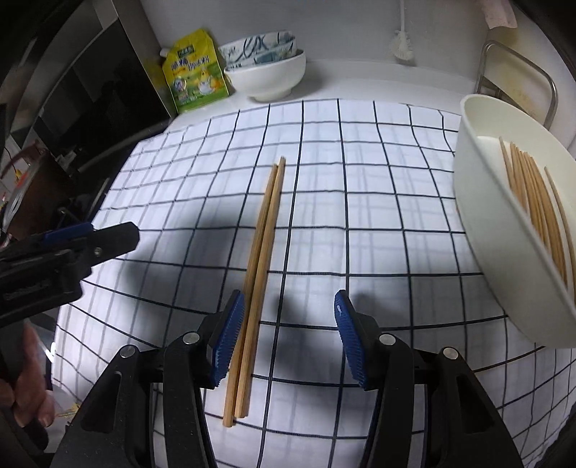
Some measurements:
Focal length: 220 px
1. what's the gap in depth from the surface at x=410, y=284 to the surface at x=366, y=208
(Unit: m)
approx. 0.037 m
2. What is the distance between the camera and the surface at x=419, y=158 (m)?
approx. 0.199 m
3. Give the 3D distance separating the surface at x=428, y=322 and the surface at x=381, y=134. (Unit: m)
approx. 0.210 m
